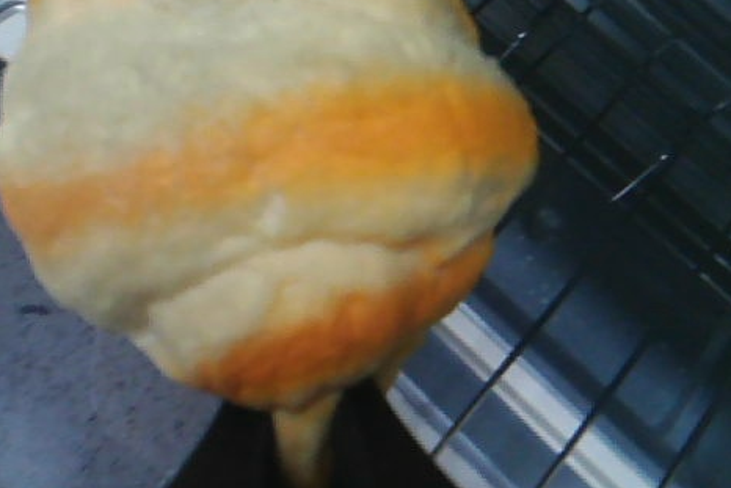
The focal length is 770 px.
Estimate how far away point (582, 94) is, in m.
0.282
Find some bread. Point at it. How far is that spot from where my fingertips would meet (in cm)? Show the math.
Where the fingertips would meet: pixel (308, 418), depth ≈ 11.7 cm
Bread: pixel (264, 148), depth ≈ 9.0 cm
Forward = object depth - fingertip depth = 9.0 - 11.7 = -2.7 cm
Right of the fingertips ≈ -0.5 cm
Down from the fingertips ≈ -3.9 cm
Distance = sqrt(forward^2 + right^2 + down^2) = sqrt((-2.7)^2 + (-0.5)^2 + (-3.9)^2) = 4.8 cm
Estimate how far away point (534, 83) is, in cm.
28.0
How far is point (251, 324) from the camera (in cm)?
8.8
